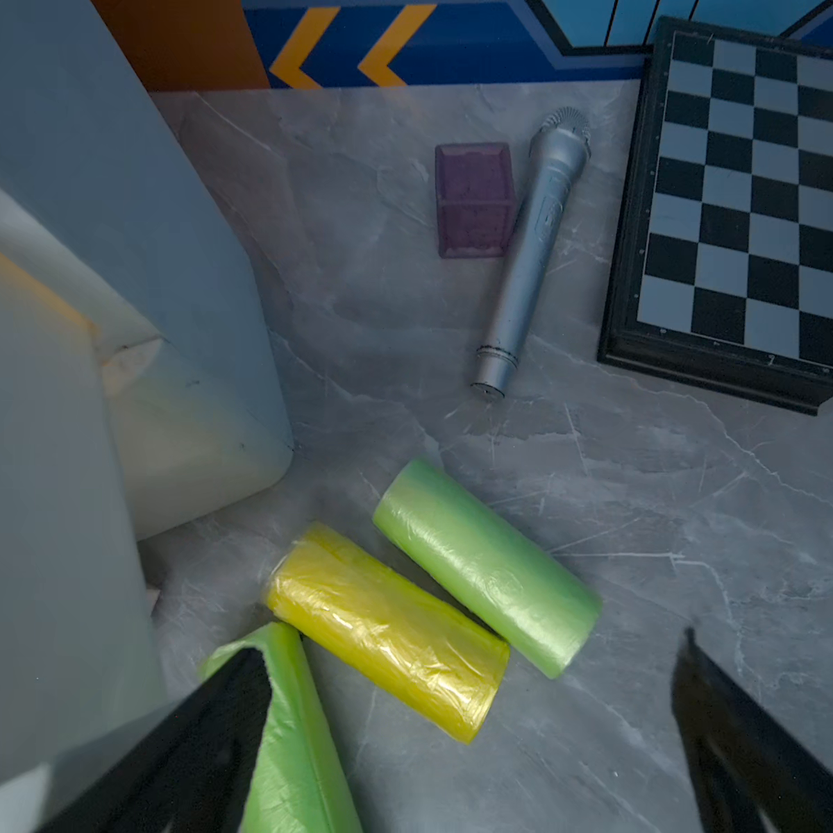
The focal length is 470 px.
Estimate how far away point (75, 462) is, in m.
0.130
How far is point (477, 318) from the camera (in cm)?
35.6
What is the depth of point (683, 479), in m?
0.317
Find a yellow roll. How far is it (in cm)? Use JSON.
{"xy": [390, 627], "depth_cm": 24.2}
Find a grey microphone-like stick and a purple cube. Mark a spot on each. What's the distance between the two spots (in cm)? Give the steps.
Grey microphone-like stick: pixel (534, 245), depth: about 33.9 cm
Purple cube: pixel (473, 198), depth: about 32.8 cm
Gap in the image plane: about 5.1 cm
Depth gap = 33.9 - 32.8 = 1.1 cm
Straight-line distance = sqrt(gap in the image plane^2 + depth gap^2) = sqrt(5.1^2 + 1.1^2) = 5.2 cm
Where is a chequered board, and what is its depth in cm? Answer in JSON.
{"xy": [744, 209], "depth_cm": 34.6}
